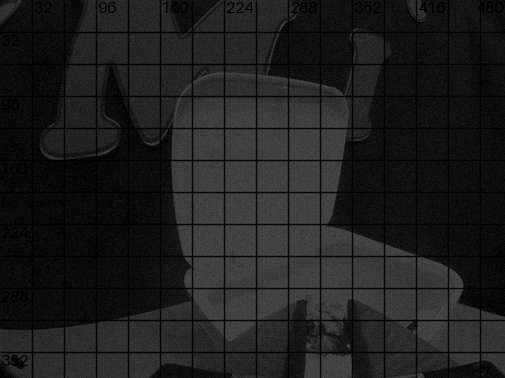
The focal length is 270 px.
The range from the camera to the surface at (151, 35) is two hundred eighty-eight millimetres.
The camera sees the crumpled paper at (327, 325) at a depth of one hundred nineteen millimetres.
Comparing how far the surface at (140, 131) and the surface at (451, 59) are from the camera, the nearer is the surface at (140, 131).
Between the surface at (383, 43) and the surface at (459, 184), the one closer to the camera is the surface at (383, 43).
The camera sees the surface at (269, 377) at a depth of sixty-four millimetres.
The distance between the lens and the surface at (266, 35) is three hundred sixty-seven millimetres.
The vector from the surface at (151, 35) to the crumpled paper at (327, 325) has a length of three hundred ninety-six millimetres.
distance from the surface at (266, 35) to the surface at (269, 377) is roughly four hundred fifty-seven millimetres
